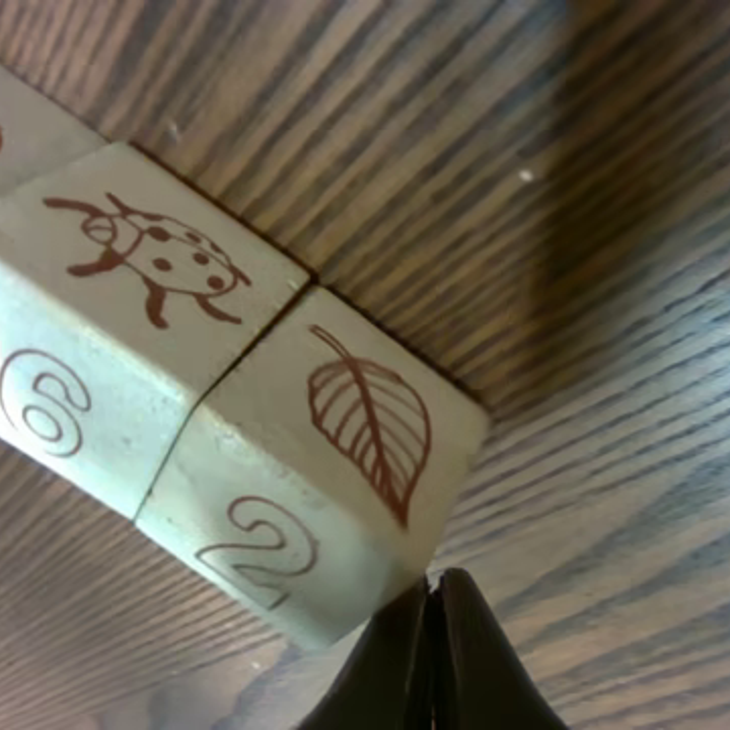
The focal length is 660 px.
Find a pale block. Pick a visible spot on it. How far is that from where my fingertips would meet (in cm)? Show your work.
Where the fingertips would meet: at (428, 603), depth ≈ 9.5 cm
Pale block: at (321, 459), depth ≈ 7.5 cm
Ahead = object depth − fingertip depth = 7.5 − 9.5 = -2.0 cm
Right of the fingertips ≈ -1.2 cm
Down from the fingertips ≈ -2.4 cm
Distance = √(ahead² + right² + down²) = √((-2.0)² + (-1.2)² + (-2.4)²) = 3.3 cm
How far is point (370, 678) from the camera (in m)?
0.063
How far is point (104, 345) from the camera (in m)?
0.069
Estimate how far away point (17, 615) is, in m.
0.192
